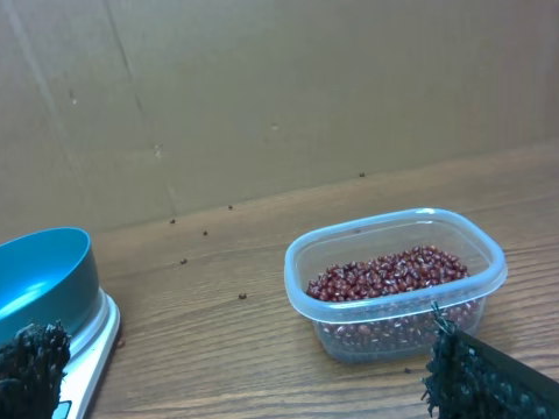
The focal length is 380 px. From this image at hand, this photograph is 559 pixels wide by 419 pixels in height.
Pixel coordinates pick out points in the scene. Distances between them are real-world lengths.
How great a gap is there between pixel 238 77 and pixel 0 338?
43.5 centimetres

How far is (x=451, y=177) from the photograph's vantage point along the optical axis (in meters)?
0.564

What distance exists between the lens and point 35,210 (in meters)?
0.622

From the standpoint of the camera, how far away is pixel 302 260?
0.342 m

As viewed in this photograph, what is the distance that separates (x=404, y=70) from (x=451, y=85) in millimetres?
76

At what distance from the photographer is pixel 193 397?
0.996ft

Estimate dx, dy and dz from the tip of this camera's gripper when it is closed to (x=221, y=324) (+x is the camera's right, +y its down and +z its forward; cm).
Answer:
(-5.1, 8.0, 28.1)

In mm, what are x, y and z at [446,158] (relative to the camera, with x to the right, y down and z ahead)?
(268, -82, 626)

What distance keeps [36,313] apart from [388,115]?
0.524m

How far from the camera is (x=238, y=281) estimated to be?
0.435 meters

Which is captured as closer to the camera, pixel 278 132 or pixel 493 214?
pixel 493 214

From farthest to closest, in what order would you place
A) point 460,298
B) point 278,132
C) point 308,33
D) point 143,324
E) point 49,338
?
1. point 278,132
2. point 308,33
3. point 143,324
4. point 460,298
5. point 49,338

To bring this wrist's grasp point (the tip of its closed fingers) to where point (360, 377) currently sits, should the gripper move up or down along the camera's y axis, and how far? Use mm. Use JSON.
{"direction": "down", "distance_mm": 95}

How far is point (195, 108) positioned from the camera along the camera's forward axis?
570mm

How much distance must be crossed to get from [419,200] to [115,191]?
0.473 metres

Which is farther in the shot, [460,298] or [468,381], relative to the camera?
[460,298]

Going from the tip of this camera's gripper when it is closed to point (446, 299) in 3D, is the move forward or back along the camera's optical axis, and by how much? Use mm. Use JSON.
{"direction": "forward", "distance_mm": 163}

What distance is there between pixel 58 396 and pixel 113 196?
0.583 m

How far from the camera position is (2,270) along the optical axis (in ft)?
1.303

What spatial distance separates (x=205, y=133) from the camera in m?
0.587

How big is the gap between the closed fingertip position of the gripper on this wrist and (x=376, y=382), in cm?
23.1

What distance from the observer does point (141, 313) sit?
0.414 m

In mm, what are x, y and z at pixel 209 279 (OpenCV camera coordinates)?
(-85, 84, 448)

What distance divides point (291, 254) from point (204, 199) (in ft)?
1.107

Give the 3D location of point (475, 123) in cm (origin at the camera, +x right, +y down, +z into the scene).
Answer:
(30.4, -13.3, 60.6)

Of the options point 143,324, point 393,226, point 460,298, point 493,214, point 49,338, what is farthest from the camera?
point 493,214

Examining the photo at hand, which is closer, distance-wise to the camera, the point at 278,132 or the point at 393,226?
the point at 393,226
